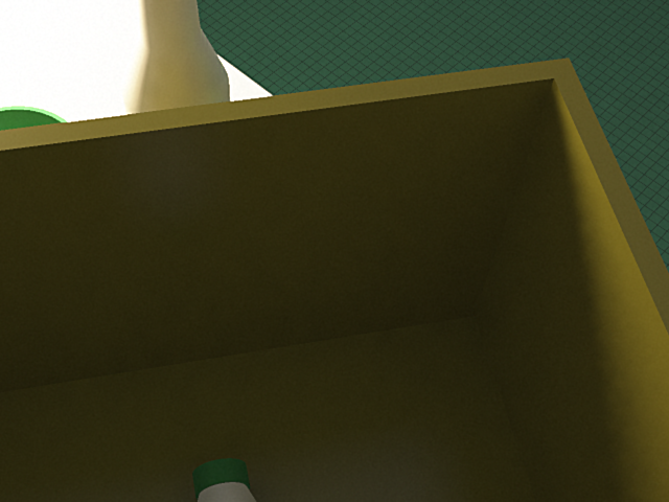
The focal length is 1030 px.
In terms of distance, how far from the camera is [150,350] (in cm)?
60.5

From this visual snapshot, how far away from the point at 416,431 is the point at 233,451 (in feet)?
0.354

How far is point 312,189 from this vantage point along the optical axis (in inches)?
19.95

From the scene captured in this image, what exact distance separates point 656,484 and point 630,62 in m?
1.570

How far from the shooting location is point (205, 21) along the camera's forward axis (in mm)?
1886

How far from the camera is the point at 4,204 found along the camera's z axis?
0.465m

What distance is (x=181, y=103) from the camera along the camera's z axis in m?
0.548

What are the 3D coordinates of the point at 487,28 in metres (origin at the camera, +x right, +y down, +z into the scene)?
(0.282, -0.410, 1.914)

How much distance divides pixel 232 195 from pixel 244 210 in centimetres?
1.5

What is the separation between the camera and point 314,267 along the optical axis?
1.859 feet

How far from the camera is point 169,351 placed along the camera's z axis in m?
0.611

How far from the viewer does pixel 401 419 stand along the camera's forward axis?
61.3 centimetres

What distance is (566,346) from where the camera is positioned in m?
0.510

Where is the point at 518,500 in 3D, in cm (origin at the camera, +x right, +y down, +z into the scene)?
(10.5, 14.2, 59.0)

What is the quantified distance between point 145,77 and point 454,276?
21.1cm

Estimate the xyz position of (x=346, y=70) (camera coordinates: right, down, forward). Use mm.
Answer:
(21, -321, 1837)
